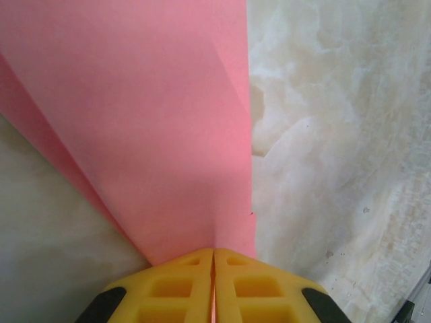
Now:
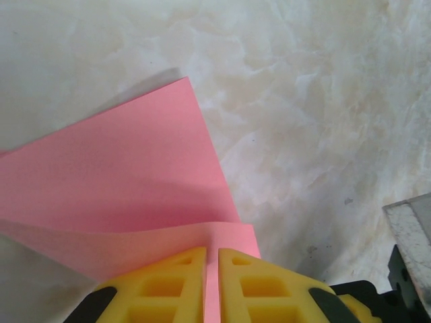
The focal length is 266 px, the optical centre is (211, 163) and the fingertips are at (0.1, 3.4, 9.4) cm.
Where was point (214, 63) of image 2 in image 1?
[292, 29]
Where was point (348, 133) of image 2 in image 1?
[380, 140]
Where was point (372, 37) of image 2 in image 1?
[417, 44]
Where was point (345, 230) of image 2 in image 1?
[358, 239]
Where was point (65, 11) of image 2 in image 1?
out of view
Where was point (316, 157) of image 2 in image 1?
[352, 158]
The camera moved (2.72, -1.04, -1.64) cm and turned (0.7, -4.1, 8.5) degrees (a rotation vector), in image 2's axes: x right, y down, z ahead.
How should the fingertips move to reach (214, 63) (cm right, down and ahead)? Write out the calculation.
In image 1: (292, 29)
Lens distortion: small
With the camera's turn undone = (292, 29) rotated by (-0.7, 4.1, -8.5) degrees = (292, 18)
Parallax in x = 292 - 214 = 78 px
Pixels from centre = 292 - 211 = 81 px
Depth = (focal length × move right - pixels from centre × move ahead) / parallax = (266 × 2.72 - 81 × (-1.64)) / 78 = (723.52 - (-132.84)) / 78 = 856.36 / 78 = 11.0 cm
Right of the camera = (x - centre x) × depth / focal length = (214 - 211) × 11.0 / 266 = 0.1 cm
Down from the camera = (y - centre y) × depth / focal length = (63 - 163) × 11.0 / 266 = -4.1 cm
From the fingertips = (right, down, depth) - fingertips = (0.1, -4.1, 11.0) - (0.1, 3.4, 9.4) = (0.0, -7.5, 1.6) cm
Between the fingers? no
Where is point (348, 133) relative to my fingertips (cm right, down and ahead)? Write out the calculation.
In image 1: (380, 140)
Lens distortion: small
With the camera's turn undone = (380, 140) rotated by (-0.7, 4.1, -8.5) degrees = (402, 115)
Parallax in x = 402 - 348 = 54 px
Pixels from centre = 402 - 211 = 191 px
Depth = (focal length × move right - pixels from centre × move ahead) / parallax = (266 × 2.72 - 191 × (-1.64)) / 54 = (723.52 - (-313.24)) / 54 = 1036.76 / 54 = 19.2 cm
Right of the camera ≈ 10.0 cm
Down from the camera ≈ -2.2 cm
From the fingertips = (right, down, depth) - fingertips = (10.0, -2.2, 19.2) - (0.1, 3.4, 9.4) = (9.9, -5.6, 9.8) cm
Between the fingers? no
